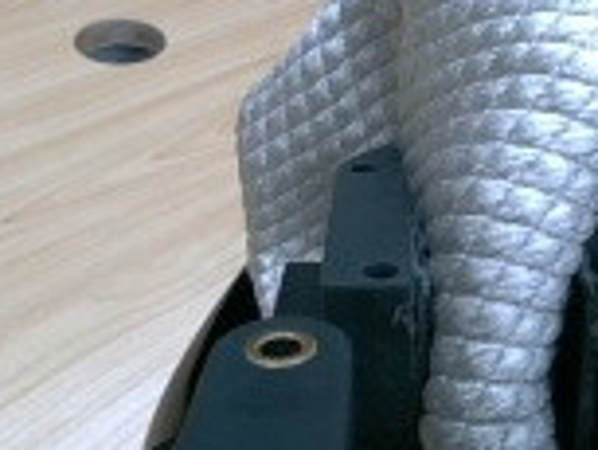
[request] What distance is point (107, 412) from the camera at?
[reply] about 31.2 cm
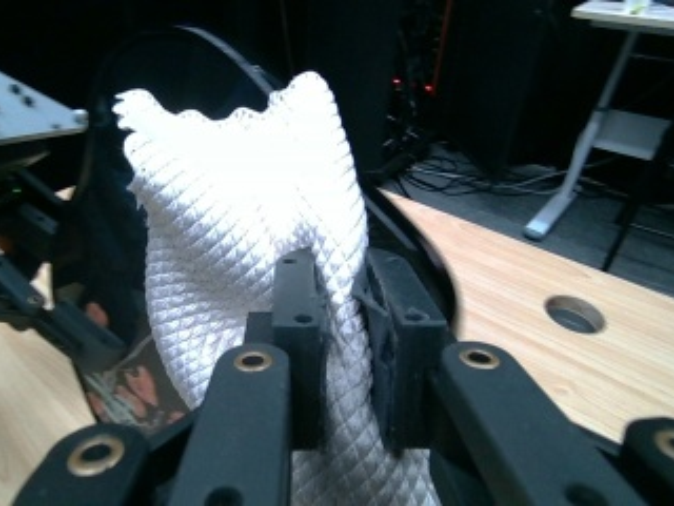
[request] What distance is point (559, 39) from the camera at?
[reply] about 156.5 cm
